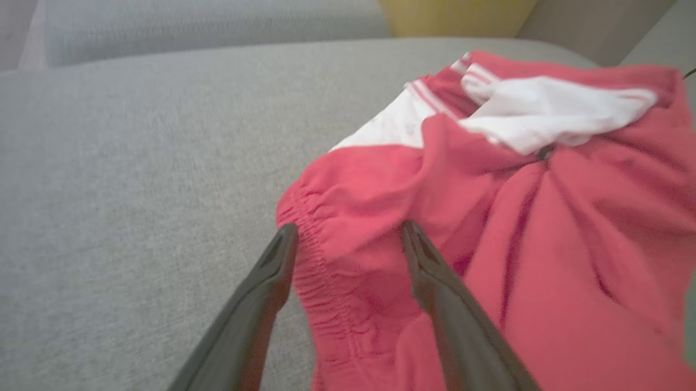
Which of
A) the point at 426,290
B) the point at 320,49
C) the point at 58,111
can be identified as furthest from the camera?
the point at 320,49

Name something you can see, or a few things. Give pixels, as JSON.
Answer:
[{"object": "garment", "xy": [570, 245]}]

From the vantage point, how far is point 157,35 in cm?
33.9

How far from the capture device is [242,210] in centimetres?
14.2

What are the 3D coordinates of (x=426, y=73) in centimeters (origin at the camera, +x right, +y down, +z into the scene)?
(7.7, -13.4, 26.1)

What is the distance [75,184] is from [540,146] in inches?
9.91

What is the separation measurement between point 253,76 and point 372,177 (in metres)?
0.165

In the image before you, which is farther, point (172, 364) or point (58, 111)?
point (58, 111)

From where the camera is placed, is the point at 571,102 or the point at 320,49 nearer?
the point at 571,102

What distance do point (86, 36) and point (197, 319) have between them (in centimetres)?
41.9

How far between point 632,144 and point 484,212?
0.326 feet

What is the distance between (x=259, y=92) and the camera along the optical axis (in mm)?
203

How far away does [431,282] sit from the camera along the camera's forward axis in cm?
7.7

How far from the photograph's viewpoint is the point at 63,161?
0.142m

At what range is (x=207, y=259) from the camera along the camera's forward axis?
12.6 centimetres

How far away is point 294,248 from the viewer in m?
0.094

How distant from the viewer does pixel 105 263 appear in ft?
0.384

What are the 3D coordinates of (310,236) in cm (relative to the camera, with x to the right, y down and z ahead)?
(-1.5, 1.1, 10.5)
